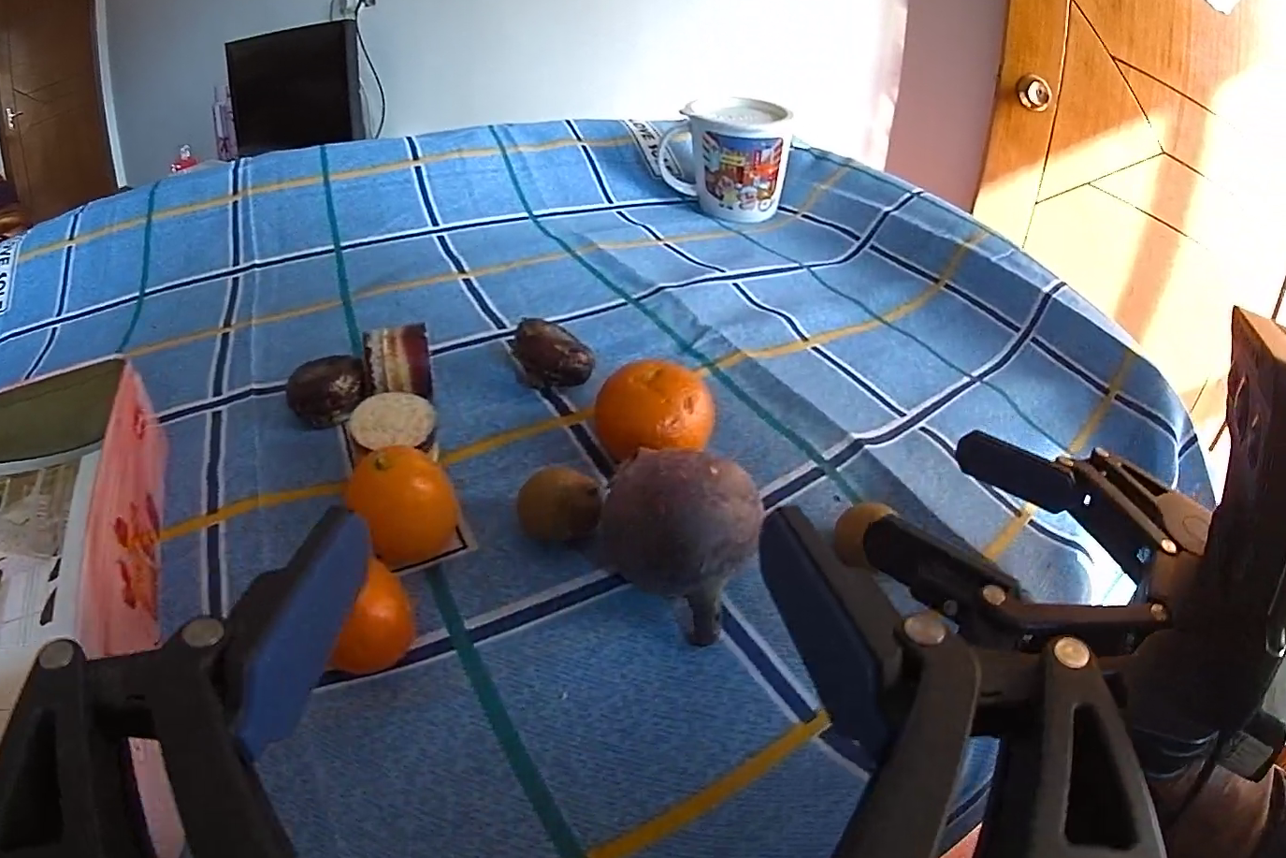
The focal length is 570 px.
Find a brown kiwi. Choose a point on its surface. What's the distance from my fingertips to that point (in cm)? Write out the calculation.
Where the fingertips would meet: at (561, 509), depth ≈ 13.1 cm
Brown kiwi: at (561, 501), depth ≈ 18.4 cm
Forward = object depth - fingertip depth = 18.4 - 13.1 = 5.3 cm
Right of the fingertips ≈ 0.0 cm
Down from the fingertips ≈ 1.2 cm
Distance = √(forward² + right² + down²) = √(5.3² + 0.0² + 1.2²) = 5.4 cm
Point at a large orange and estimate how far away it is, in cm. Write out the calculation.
Pixel: (655, 408)
Edges: (594, 416), (714, 398)
Apparent span = √((714 - 594)² + (416 - 398)²) = 121 px
Real span ≈ 4.7 cm
Depth = focal length × real span / apparent span = 570 × 4.7 / 121 = 22.1 cm
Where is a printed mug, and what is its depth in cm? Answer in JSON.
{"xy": [738, 154], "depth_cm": 43.7}
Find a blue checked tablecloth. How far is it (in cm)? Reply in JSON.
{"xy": [634, 740], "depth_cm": 13.1}
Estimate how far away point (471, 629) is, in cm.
16.0
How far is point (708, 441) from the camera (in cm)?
23.7
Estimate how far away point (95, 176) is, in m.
2.968
